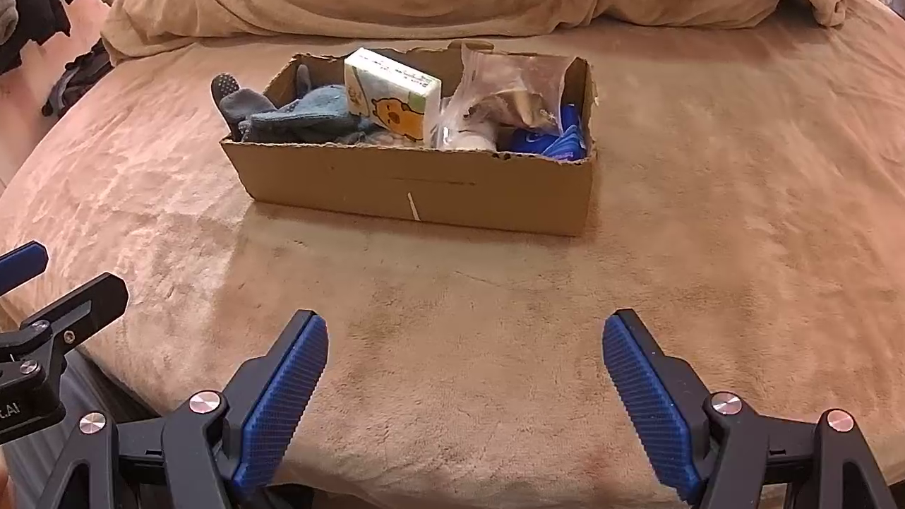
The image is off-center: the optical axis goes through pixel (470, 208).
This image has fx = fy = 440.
1. Please provide the camera-relative position of the orange cartoon as an (x, y, z) triple in millimetres, using the convention x right, y down, z forward.
-43, -64, 264
